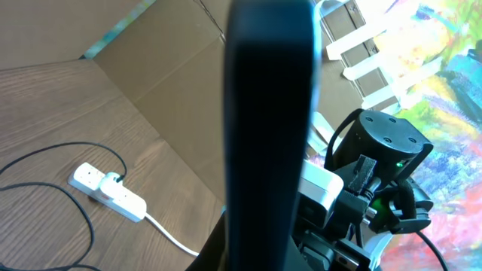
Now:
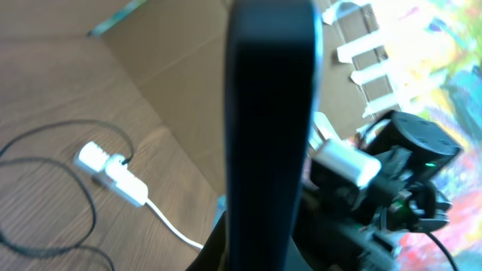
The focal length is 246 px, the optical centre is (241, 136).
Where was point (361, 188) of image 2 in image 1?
moved
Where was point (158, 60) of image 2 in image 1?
[150, 76]
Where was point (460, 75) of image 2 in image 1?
[456, 60]
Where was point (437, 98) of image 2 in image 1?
[434, 86]
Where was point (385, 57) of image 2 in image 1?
[376, 50]
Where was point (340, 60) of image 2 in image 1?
[330, 58]
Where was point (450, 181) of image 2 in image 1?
[461, 169]
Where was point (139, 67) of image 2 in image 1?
[133, 84]
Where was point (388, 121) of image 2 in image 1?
moved
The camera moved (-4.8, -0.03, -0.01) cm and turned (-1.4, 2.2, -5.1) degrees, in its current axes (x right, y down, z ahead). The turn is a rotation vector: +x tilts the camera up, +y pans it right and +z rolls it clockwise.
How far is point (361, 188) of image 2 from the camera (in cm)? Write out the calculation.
In image 1: it moved, so can't triangulate
Depth: about 17.5 cm
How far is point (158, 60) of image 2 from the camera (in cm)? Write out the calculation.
In image 1: (150, 76)
Lens distortion: small
With the camera's turn undone = (150, 76) rotated by (1.4, -2.2, 5.1) degrees = (145, 60)
Disparity in x = 145 - 158 = -13 px
Pixels from centre = 145 - 241 = -96 px
Depth = (focal length * move right - pixels from centre * move ahead) / disparity = (246 * (-4.8) - (-96) * (-0.01)) / (-13) = (-1180.8 - 0.96) / (-13) = -1181.76 / (-13) = 90.9 cm
